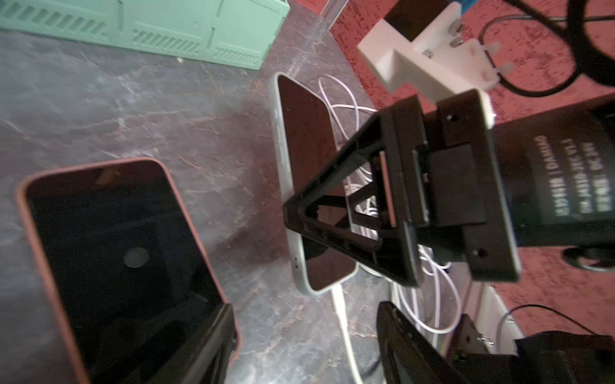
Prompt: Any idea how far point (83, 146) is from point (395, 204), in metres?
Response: approx. 0.21 meters

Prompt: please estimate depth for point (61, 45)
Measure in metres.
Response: approx. 0.17 meters

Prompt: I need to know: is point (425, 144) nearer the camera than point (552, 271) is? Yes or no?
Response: yes

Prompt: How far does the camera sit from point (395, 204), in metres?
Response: approx. 0.08 meters

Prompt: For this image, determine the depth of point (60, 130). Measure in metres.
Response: approx. 0.15 meters

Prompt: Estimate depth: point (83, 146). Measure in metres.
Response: approx. 0.15 meters

